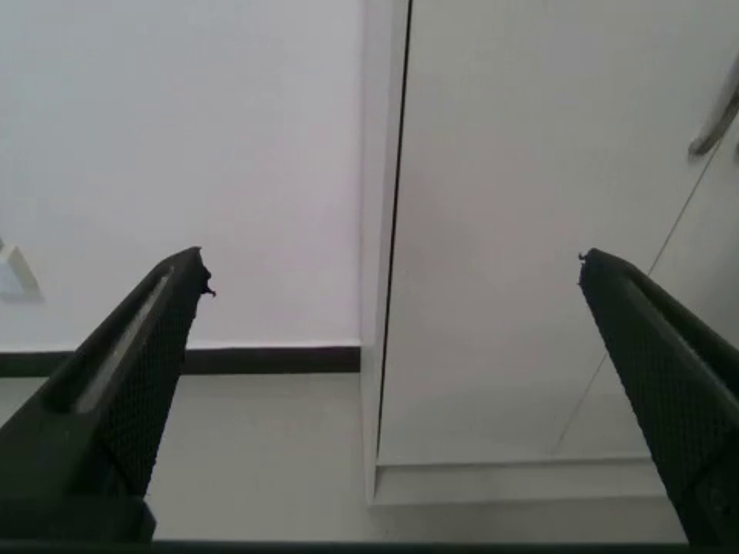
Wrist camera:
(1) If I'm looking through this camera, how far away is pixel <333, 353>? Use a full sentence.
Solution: In this image, the depth of pixel <333, 353> is roughly 87.3 cm.
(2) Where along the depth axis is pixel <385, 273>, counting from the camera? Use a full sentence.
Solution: From the lens, pixel <385, 273> is about 43.4 cm away.
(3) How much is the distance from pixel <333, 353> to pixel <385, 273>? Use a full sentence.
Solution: The straight-line distance between pixel <333, 353> and pixel <385, 273> is 46.5 cm.
